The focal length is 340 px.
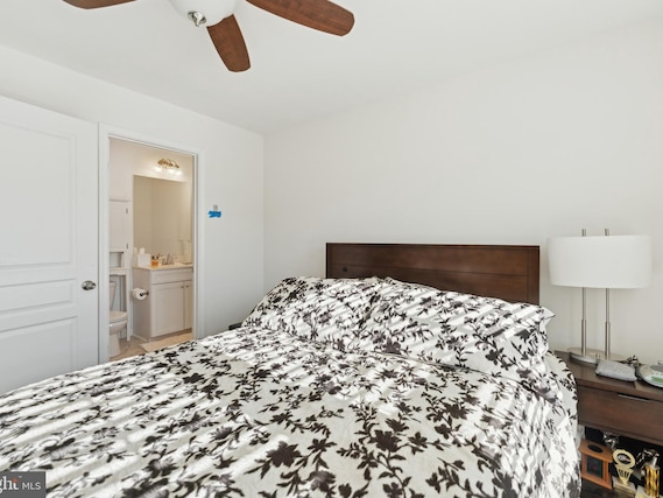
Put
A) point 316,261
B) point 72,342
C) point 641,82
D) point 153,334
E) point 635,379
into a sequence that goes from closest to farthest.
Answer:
point 635,379, point 641,82, point 72,342, point 316,261, point 153,334

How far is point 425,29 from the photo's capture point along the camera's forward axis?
5.96 ft

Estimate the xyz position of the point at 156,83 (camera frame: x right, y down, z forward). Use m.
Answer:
(-1.25, -1.18, 2.44)

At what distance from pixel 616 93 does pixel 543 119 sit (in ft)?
1.12

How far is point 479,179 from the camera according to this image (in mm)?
2214

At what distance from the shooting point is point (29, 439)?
968mm

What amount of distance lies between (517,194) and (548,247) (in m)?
0.45

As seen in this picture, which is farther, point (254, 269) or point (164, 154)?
point (164, 154)

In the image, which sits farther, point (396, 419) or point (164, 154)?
point (164, 154)

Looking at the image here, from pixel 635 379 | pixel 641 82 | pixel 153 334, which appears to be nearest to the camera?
pixel 635 379

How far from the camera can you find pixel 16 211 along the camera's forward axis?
1974 millimetres

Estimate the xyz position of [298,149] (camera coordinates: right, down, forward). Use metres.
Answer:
(-0.31, -0.95, 3.24)

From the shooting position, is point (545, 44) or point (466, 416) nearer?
point (466, 416)

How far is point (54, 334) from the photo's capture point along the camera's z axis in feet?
7.07

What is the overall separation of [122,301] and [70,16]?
10.8 ft

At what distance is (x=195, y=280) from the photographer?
3036mm

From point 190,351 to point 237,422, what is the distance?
2.68ft

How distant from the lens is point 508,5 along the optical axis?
1621 millimetres

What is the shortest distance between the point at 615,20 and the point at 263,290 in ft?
10.8

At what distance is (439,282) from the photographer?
2242 mm

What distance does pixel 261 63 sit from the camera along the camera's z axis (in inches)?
85.2

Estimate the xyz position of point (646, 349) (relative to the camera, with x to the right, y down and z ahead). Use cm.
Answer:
(163, 52, 172)

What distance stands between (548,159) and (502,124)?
14.2 inches
